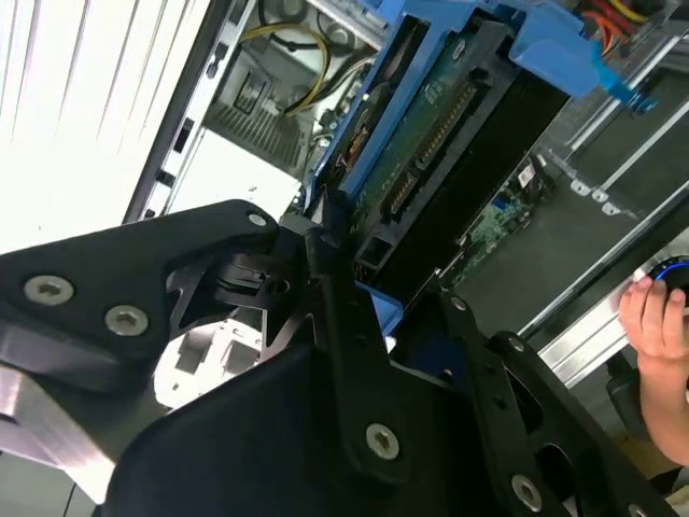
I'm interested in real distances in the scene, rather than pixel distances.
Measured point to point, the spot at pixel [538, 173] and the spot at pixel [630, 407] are 56 cm apart.
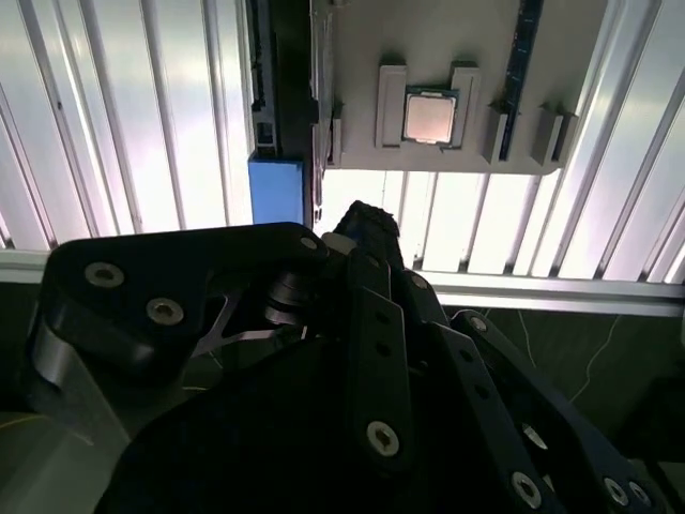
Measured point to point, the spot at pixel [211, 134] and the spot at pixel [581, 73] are 26 cm apart.
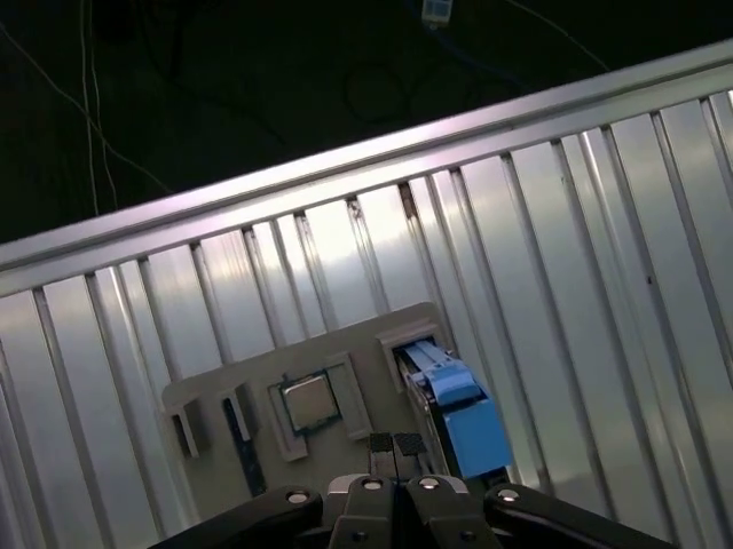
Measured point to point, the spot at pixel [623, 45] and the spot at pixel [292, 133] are 91 cm apart.
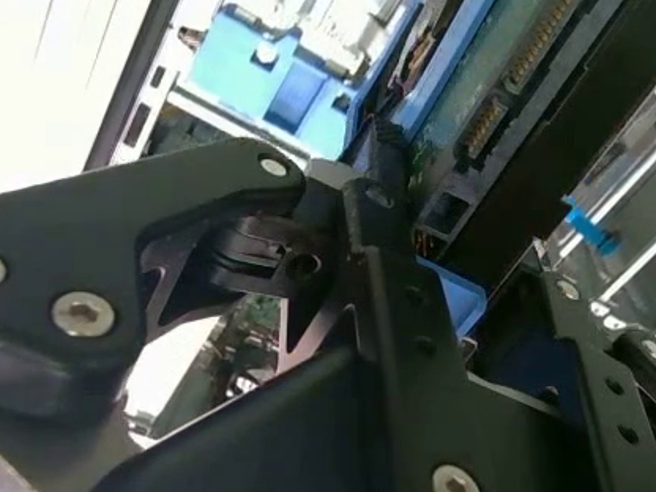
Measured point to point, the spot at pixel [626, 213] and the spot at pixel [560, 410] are 30 cm apart.
